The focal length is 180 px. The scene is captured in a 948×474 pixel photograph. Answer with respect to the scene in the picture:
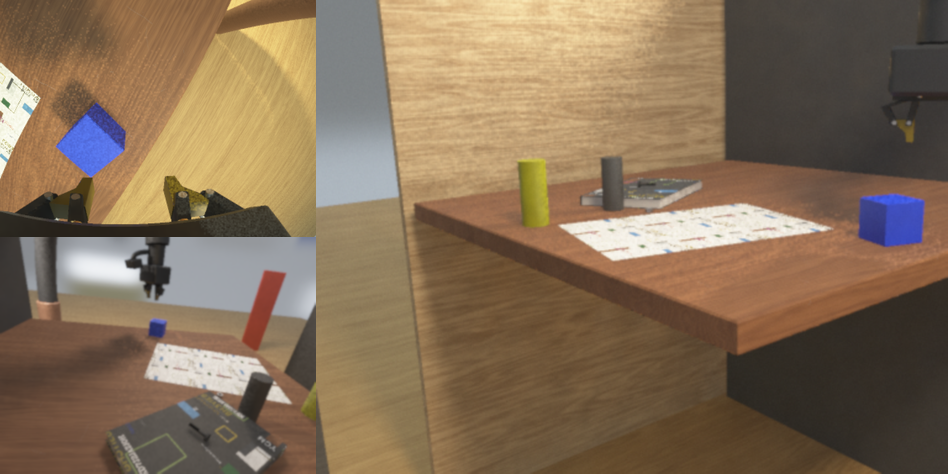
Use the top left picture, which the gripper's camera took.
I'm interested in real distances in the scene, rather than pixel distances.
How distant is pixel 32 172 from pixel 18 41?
185mm

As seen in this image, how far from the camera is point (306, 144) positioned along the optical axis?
1.10 metres

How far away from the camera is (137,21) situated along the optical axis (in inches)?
6.83

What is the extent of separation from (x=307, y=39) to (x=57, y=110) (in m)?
1.41

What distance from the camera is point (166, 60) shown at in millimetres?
191

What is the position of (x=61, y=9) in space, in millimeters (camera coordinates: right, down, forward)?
(-102, -123, 155)

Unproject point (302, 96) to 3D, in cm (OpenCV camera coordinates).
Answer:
(99.8, -14.7, 96.1)

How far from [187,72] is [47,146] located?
0.649 ft

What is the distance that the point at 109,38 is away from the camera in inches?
6.88

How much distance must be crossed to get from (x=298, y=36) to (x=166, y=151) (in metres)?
1.10

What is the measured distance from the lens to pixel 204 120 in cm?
89.8

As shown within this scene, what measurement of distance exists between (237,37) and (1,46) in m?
0.93

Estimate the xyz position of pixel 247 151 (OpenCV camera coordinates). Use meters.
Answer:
(0.551, 0.194, 1.006)

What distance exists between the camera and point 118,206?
1005mm

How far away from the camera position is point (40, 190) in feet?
0.73

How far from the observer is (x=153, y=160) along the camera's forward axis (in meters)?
0.93

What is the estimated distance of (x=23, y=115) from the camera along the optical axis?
0.18m

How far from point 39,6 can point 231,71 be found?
860mm
